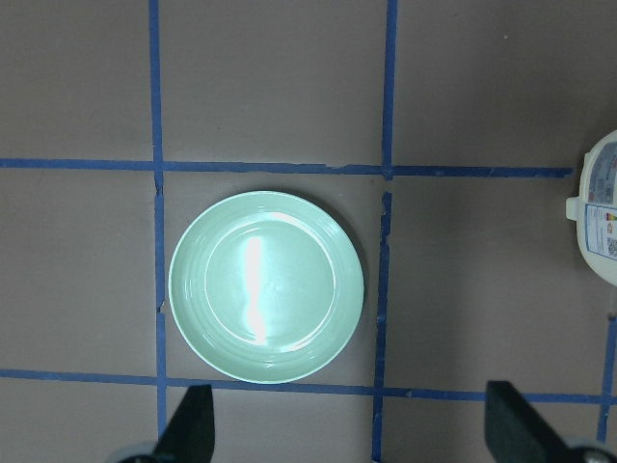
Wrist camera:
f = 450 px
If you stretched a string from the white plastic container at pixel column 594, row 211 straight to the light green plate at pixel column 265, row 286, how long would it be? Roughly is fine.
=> 0.33 m
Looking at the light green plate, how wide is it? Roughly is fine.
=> 0.21 m
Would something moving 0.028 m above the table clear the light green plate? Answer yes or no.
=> Yes
